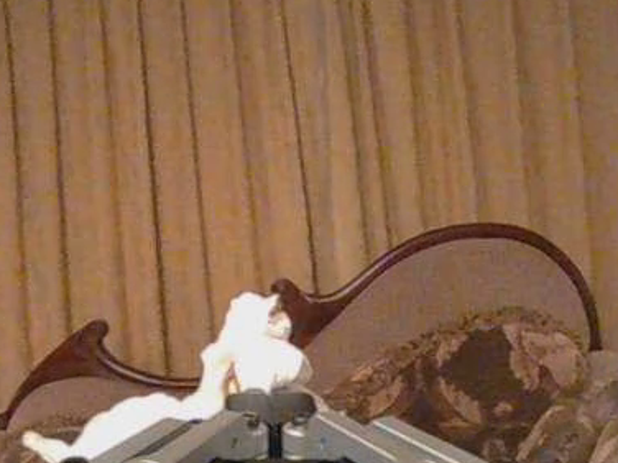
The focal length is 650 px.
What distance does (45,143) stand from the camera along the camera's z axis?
234.4 cm

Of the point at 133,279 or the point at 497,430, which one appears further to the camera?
the point at 133,279

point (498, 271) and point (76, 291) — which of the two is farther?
point (76, 291)

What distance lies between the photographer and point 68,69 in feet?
7.707

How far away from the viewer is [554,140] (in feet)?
7.569

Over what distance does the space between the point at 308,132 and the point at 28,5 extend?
3.857 ft

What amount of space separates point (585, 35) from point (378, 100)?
0.723m

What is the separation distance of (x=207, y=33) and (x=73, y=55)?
51.8 centimetres

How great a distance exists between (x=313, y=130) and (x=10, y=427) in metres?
1.385

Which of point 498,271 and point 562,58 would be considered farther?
point 562,58

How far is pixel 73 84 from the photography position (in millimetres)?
2346

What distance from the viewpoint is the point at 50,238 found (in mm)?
2339

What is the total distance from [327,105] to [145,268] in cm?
88.3

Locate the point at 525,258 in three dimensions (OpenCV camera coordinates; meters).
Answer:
(0.558, 0.073, 1.748)

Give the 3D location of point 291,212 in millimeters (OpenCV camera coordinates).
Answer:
(-65, -65, 2289)

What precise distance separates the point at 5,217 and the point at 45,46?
666mm

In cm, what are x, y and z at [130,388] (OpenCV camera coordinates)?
(-50.4, 44.6, 176.3)

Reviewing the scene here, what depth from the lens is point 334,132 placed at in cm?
230.4

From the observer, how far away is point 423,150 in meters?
2.311

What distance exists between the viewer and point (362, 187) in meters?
2.294

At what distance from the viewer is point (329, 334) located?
1.765m
